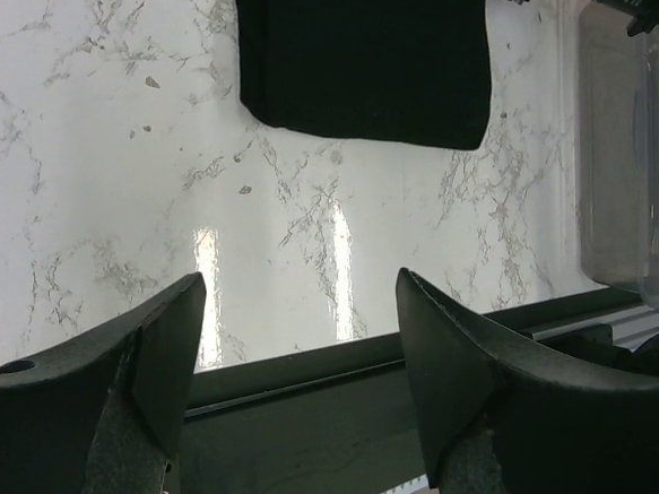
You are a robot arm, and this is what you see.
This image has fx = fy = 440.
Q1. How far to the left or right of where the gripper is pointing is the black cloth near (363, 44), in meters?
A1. I'd say 0.056 m to the right.

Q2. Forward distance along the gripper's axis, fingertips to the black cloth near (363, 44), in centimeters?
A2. Something like 29.4 cm.

